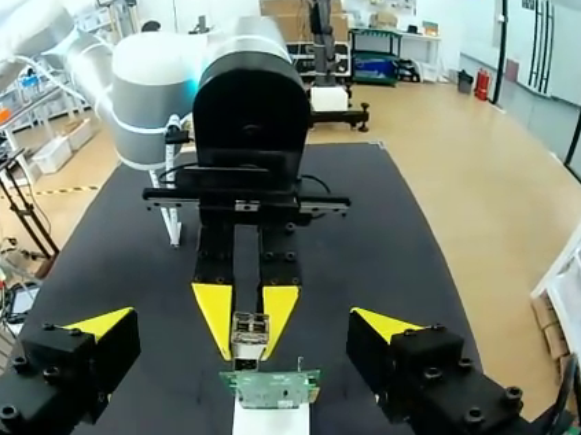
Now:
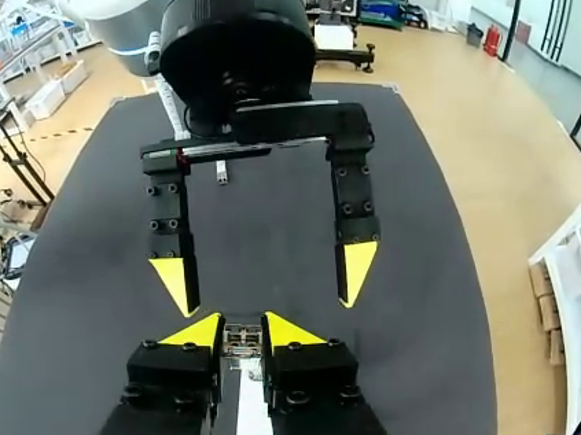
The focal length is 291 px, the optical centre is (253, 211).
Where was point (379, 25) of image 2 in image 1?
[373, 83]
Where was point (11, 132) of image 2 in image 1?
[20, 182]
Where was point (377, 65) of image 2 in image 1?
[371, 123]
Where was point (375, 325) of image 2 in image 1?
hidden
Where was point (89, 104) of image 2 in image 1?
[95, 164]
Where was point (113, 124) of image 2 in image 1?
[118, 184]
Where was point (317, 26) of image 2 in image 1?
[313, 89]
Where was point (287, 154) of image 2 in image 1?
hidden
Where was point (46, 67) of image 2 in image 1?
[53, 122]
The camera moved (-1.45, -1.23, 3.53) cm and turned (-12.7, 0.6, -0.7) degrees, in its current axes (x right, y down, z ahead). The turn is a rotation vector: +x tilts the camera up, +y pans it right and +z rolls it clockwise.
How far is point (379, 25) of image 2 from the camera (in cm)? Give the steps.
Match in image 1: (373, 83)
Lens distortion: too large to triangulate
Depth ~ 278.9 cm
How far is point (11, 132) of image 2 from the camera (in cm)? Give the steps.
Match in image 1: (20, 182)
Lens distortion: too large to triangulate
Depth ~ 237.2 cm
